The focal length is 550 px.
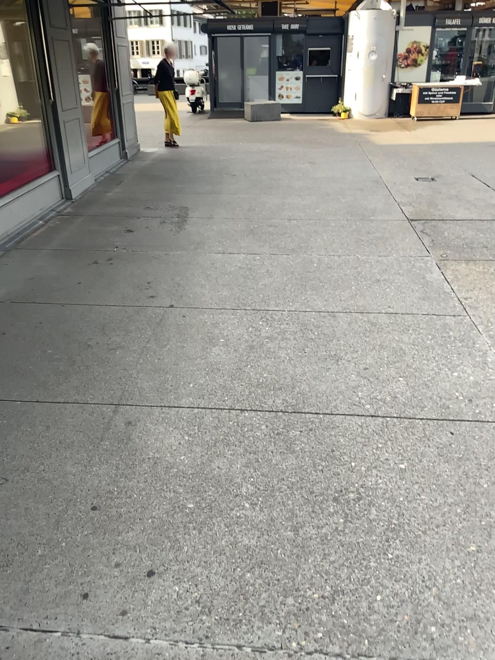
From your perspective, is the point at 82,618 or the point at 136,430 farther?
the point at 136,430

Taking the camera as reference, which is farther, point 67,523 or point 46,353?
point 46,353

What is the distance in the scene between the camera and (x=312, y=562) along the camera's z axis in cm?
173

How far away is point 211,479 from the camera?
209cm

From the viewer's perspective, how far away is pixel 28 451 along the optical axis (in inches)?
88.1

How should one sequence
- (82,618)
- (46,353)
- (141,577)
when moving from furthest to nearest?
(46,353) → (141,577) → (82,618)

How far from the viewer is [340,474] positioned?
2.11 m

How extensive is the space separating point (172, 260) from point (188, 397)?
1.96 meters

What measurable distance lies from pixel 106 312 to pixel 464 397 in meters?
2.17

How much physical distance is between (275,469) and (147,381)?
89 centimetres

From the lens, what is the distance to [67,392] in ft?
8.69

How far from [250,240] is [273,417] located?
260cm

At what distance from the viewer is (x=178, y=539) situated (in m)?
1.82

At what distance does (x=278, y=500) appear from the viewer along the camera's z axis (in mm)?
1987

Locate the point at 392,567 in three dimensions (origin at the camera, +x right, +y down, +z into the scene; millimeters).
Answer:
(455, 765, 1715)

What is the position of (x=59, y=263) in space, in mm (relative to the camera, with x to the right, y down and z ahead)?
(-1485, -474, 4348)

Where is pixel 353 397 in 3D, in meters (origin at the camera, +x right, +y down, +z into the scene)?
(0.50, 0.35, 2.58)

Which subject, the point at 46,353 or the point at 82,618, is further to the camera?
the point at 46,353

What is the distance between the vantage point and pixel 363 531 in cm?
185

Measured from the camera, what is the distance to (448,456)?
86.1 inches

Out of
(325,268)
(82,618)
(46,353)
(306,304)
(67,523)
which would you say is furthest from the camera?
(325,268)

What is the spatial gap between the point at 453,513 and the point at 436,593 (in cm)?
36

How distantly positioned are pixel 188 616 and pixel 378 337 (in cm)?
196
